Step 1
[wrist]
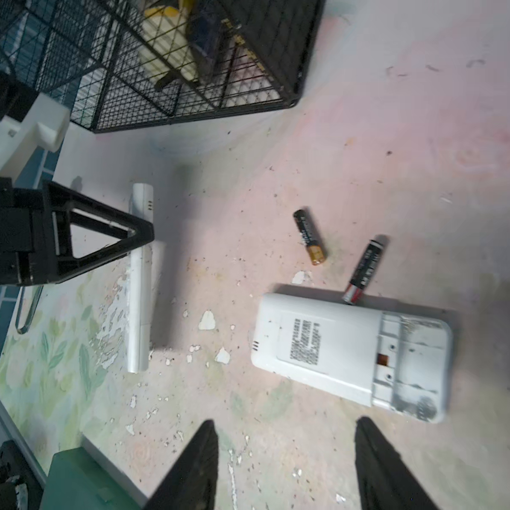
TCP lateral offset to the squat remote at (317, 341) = 2.6 centimeters to the right
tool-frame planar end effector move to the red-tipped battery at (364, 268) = 5.7 centimeters to the right, 0.1 centimeters up
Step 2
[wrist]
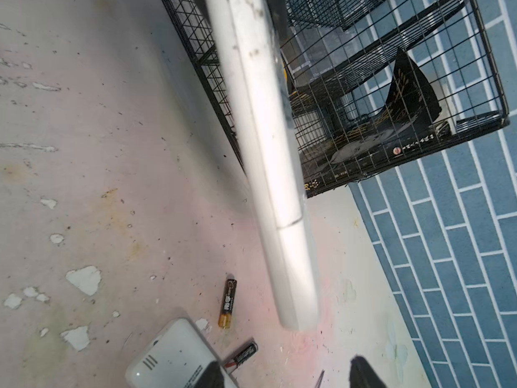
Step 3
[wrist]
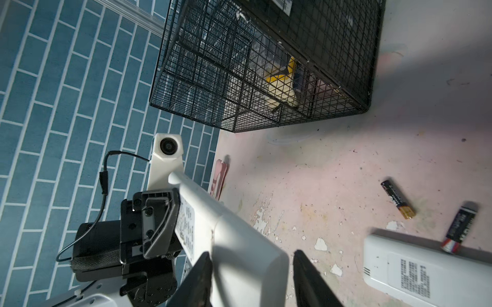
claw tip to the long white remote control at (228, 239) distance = 2.1 centimeters
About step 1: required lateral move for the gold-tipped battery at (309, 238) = right
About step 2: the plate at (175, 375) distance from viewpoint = 21.2 centimeters
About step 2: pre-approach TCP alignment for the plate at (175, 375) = 8.0 centimeters to the left, 11.0 centimeters down
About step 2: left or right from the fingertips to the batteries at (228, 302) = left
